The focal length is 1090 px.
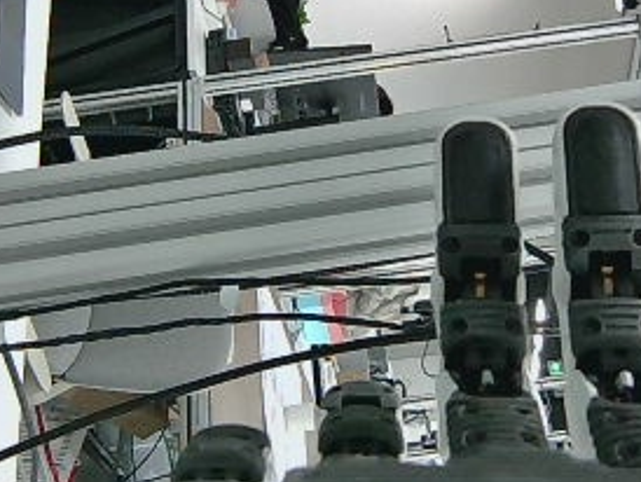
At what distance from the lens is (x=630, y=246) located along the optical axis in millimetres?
227

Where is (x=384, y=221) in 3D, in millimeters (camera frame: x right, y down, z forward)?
(29, -9, 490)

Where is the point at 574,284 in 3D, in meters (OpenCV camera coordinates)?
(0.054, 0.009, 0.230)

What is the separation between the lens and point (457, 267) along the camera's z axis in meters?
0.251

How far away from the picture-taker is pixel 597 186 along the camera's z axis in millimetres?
244

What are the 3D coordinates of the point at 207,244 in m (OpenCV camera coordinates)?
(-0.051, 0.001, 0.495)

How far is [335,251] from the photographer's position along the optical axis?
49.5 cm

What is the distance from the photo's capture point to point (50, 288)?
19.71 inches

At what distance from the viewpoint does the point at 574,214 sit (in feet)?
0.790

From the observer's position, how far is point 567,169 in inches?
10.13

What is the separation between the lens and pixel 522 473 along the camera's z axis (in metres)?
0.106

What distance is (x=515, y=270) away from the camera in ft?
0.819
